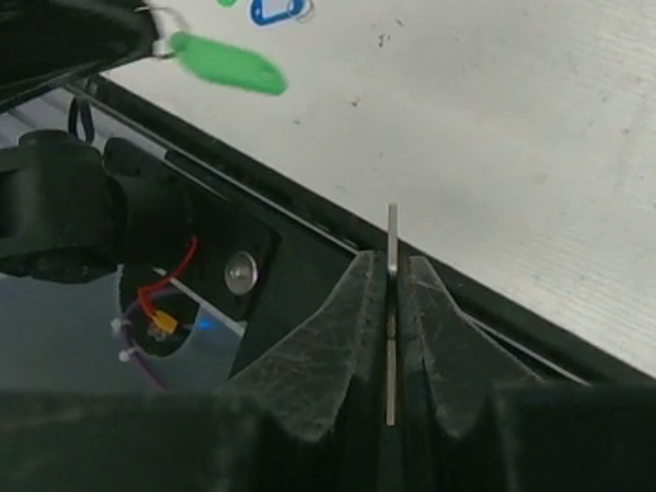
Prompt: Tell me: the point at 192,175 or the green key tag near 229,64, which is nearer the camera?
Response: the green key tag near 229,64

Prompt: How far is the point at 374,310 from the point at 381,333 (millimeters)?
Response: 6 mm

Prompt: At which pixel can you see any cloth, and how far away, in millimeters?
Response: not in this picture

